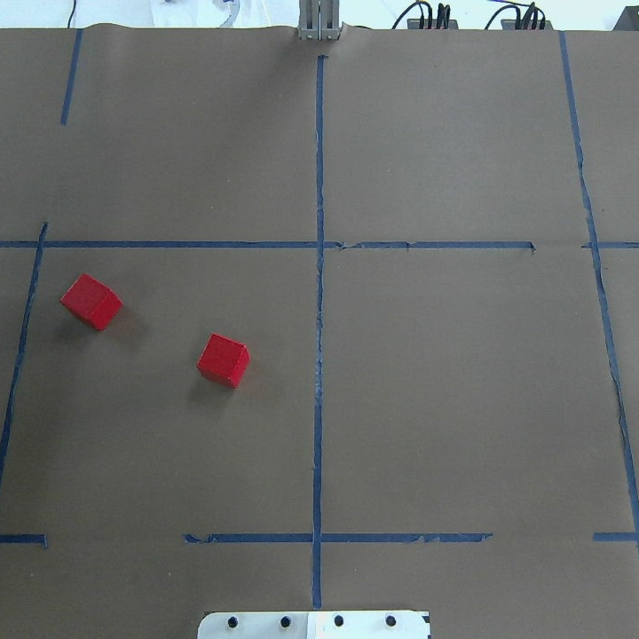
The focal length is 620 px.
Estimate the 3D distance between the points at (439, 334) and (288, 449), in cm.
25.8
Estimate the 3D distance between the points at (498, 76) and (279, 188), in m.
0.411
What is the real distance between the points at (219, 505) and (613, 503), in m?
0.491
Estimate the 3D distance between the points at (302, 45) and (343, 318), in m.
0.483
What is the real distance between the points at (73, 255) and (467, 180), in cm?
58.9
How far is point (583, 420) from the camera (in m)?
0.813
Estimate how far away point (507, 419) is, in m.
0.814
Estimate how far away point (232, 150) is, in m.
0.955
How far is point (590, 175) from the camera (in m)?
0.942
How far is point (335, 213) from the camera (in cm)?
92.2
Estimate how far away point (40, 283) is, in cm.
87.2
